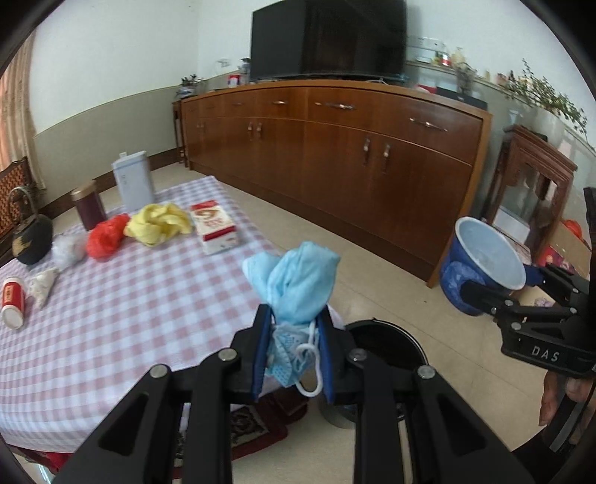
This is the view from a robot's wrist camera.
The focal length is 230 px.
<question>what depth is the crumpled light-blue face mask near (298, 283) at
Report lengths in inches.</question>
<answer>Approx. 4.2 inches.</answer>
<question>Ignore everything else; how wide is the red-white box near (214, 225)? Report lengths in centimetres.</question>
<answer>Approx. 5.4 centimetres.</answer>
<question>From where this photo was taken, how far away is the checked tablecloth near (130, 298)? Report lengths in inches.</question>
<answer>Approx. 9.4 inches.</answer>
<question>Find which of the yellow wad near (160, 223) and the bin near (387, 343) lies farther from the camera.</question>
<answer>The bin.</answer>
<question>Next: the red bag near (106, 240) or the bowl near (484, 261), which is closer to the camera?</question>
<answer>The bowl.</answer>
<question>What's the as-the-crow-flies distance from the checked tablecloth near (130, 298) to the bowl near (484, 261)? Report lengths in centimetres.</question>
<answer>Approx. 41.3 centimetres.</answer>
